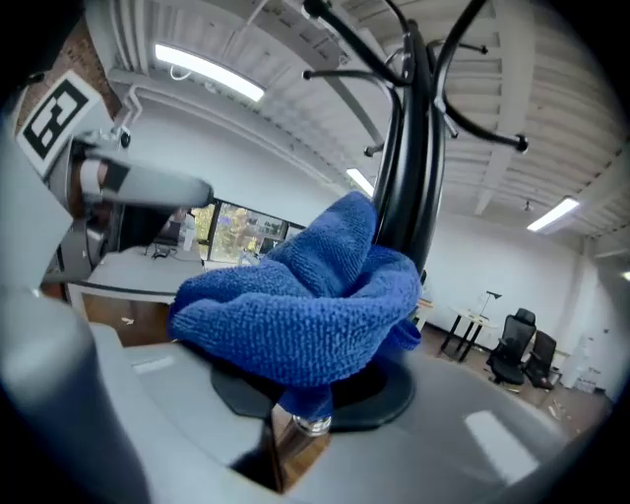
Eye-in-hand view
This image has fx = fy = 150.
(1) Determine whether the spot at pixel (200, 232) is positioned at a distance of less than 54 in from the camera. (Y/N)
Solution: N.
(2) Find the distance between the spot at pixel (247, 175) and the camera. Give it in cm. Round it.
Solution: Approx. 250 cm.
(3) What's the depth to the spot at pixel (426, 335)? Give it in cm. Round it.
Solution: Approx. 221 cm.
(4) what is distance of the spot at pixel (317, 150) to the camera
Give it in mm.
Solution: Approx. 2884 mm.
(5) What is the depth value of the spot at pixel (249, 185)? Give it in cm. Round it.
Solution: Approx. 259 cm.
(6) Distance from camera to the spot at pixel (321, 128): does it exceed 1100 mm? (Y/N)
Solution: Y.
